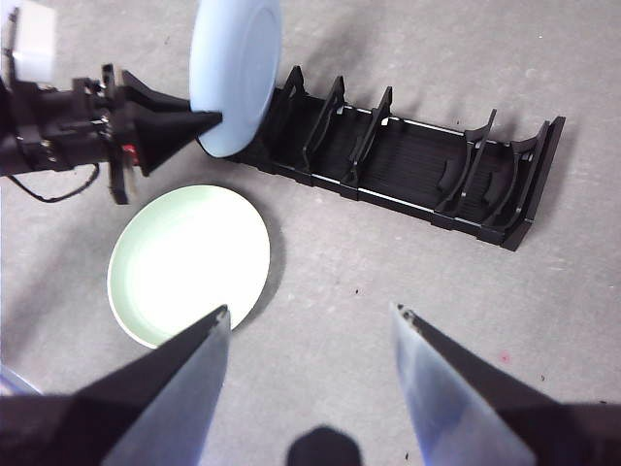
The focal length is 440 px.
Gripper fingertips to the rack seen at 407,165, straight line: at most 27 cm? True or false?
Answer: False
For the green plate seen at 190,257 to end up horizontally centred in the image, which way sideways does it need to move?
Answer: Right
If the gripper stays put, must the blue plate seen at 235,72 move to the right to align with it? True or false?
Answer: True
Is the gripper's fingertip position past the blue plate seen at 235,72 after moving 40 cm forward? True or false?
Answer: True
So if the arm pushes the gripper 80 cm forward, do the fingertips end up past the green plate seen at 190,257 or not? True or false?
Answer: True
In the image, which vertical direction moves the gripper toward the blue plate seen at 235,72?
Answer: Up
